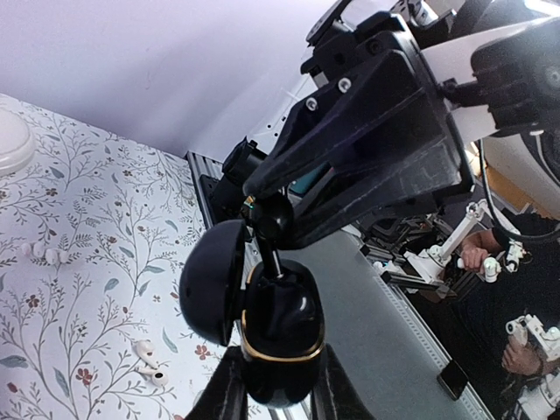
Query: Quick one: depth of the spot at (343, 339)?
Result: Its depth is about 448 mm.
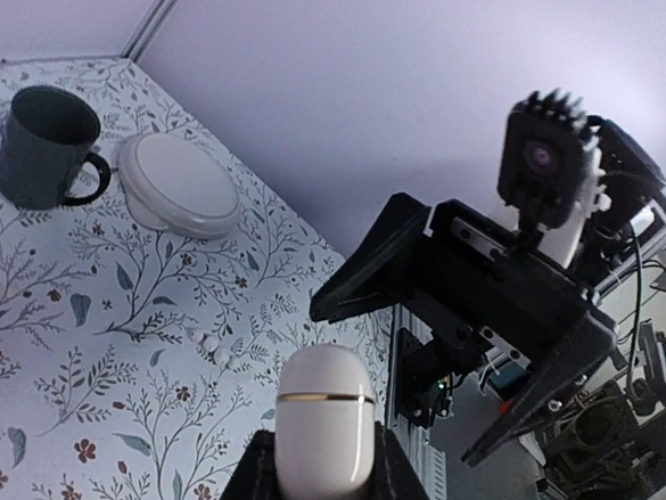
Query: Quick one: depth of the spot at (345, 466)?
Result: Its depth is about 71 mm.
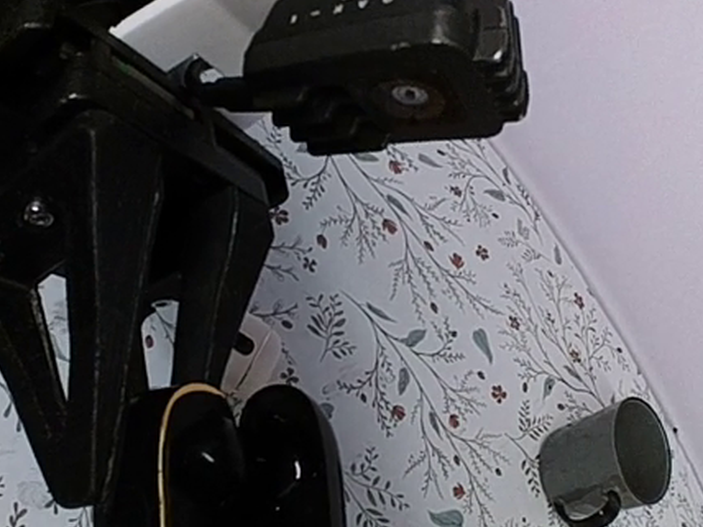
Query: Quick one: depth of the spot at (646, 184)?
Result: Its depth is about 559 mm.
